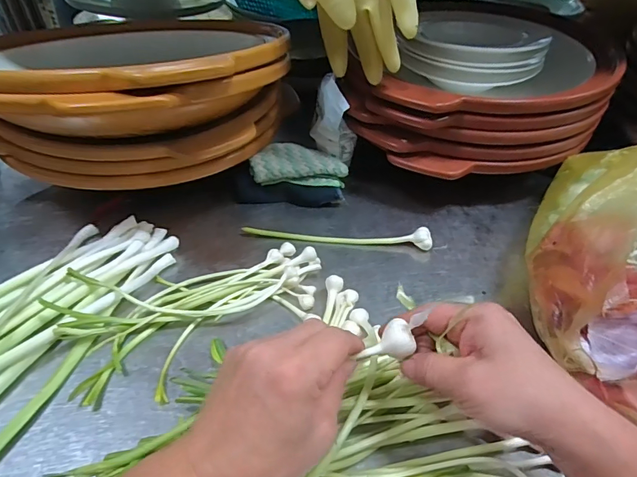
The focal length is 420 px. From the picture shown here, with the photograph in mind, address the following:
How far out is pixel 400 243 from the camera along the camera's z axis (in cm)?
50.1

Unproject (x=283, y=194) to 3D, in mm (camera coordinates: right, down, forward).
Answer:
(-45, -58, 554)

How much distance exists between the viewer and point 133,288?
43.4cm

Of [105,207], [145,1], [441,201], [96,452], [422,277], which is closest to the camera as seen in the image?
[96,452]

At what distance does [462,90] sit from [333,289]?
1.229ft

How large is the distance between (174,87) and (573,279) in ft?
1.221

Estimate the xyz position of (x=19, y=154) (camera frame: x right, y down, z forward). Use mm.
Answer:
(-332, -93, 490)

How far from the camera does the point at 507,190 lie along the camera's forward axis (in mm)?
614

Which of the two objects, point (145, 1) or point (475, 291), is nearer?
point (475, 291)

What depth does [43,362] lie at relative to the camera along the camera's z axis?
1.231ft

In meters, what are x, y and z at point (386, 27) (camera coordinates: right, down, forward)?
(0.074, -0.226, 0.447)

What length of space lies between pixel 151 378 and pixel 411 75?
1.648 ft

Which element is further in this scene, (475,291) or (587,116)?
(587,116)

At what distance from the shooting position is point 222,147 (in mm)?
488

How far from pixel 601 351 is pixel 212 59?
0.416 m

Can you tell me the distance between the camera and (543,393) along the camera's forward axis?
223 millimetres

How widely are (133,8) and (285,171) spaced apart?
623 mm

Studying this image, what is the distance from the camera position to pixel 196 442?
0.239 meters

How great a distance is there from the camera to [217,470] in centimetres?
22.2

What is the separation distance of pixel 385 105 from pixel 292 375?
380 mm

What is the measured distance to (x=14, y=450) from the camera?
0.320 m

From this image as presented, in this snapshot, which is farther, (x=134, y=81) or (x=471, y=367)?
(x=134, y=81)

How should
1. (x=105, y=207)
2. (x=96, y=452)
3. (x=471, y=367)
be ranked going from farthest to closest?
(x=105, y=207), (x=96, y=452), (x=471, y=367)
